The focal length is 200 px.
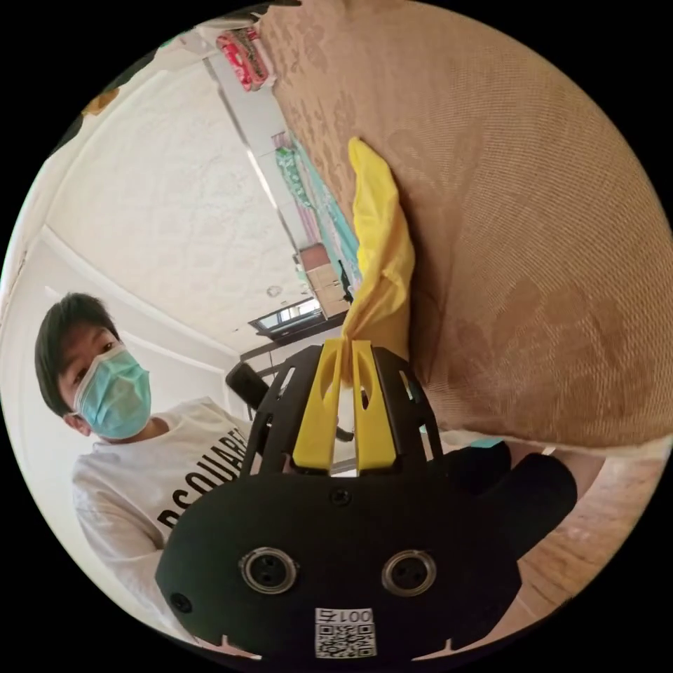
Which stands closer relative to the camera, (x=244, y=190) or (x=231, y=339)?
(x=244, y=190)

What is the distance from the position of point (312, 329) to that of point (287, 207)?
9.733 ft

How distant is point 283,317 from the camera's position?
4.062 m

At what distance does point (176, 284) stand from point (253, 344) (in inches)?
101.10

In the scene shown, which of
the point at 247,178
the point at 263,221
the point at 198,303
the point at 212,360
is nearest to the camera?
the point at 247,178

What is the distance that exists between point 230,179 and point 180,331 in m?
2.937

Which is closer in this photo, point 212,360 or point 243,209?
point 243,209

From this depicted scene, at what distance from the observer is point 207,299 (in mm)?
2772

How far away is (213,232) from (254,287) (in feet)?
3.937

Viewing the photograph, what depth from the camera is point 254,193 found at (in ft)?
5.339

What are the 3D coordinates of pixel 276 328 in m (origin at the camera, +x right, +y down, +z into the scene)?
(-1.404, -0.334, 4.246)

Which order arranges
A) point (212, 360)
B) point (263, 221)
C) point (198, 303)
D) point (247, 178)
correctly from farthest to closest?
point (212, 360)
point (198, 303)
point (263, 221)
point (247, 178)

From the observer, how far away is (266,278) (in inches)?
113.79

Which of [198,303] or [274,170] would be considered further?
[198,303]

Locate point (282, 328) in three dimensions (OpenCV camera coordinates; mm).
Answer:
(-1269, -336, 4285)

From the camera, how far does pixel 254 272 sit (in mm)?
2688

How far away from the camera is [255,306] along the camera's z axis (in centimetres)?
341.3

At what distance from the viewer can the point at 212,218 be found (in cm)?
168.5

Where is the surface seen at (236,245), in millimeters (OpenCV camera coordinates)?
(-1314, -1249, 2141)

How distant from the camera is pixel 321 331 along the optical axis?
4701mm

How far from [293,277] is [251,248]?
0.899 m

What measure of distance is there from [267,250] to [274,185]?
0.936m

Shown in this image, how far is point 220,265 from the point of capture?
7.609 ft
